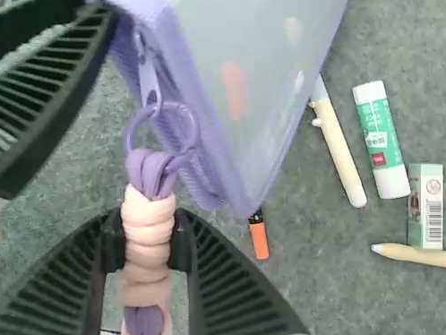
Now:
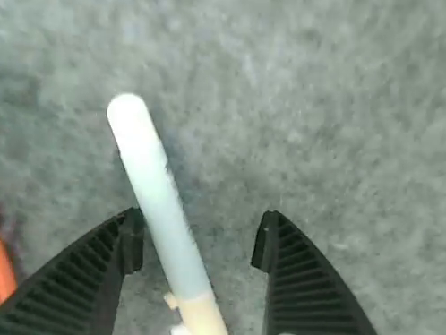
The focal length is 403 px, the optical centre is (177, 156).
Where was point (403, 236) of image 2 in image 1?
[413, 79]
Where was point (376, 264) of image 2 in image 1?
[404, 93]
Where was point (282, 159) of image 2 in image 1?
[355, 45]
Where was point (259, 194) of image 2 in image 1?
[346, 61]
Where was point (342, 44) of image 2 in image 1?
[372, 0]
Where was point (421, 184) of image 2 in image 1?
[416, 55]
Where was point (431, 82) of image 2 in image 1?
[410, 14]
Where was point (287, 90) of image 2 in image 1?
[353, 18]
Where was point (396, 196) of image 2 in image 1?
[406, 61]
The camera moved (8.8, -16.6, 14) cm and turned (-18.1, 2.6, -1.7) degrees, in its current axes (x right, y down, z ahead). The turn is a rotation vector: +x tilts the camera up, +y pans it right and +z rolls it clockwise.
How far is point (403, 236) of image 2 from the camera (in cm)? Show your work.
Same point in image 1: (413, 79)
Lens distortion: small
Corrected for the turn = (413, 79) rotated by (18.1, -2.6, 1.7) degrees = (419, -54)
Parallax in y = -54 - 236 = -290 px
Pixels from centre = -54 - 156 = -210 px
Depth = (focal length × move down - pixels from centre × move ahead) / parallax = (403 × (-16.6) - (-210) × 14) / (-290) = (-6689.8 - (-2940)) / (-290) = -3749.8 / (-290) = 12.9 cm
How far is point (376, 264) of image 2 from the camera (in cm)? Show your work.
Same point in image 1: (404, 93)
Lens distortion: small
Corrected for the turn = (404, 93) rotated by (18.1, -2.6, 1.7) degrees = (406, -38)
Parallax in y = -38 - 264 = -302 px
Pixels from centre = -38 - 156 = -194 px
Depth = (focal length × move down - pixels from centre × move ahead) / parallax = (403 × (-16.6) - (-194) × 14) / (-302) = (-6689.8 - (-2716)) / (-302) = -3973.8 / (-302) = 13.2 cm
